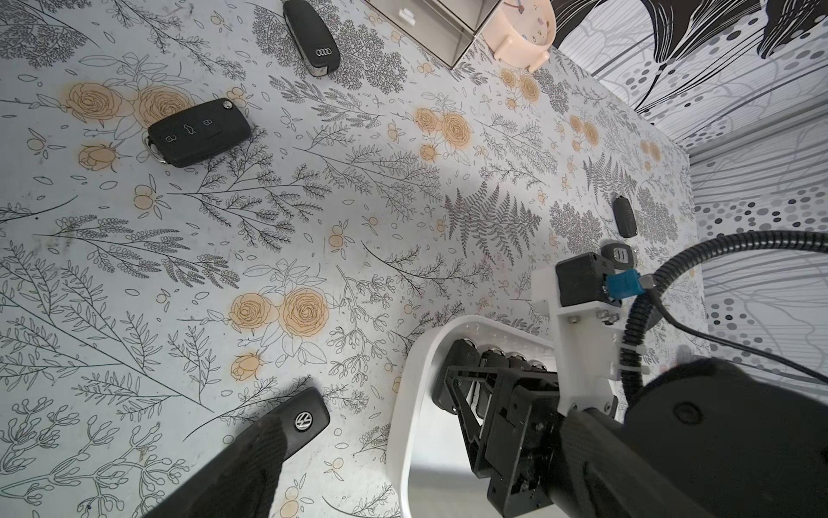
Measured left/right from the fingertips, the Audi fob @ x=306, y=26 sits 10.5 cm left.
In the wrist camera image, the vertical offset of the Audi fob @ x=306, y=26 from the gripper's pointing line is 14.9 cm up.
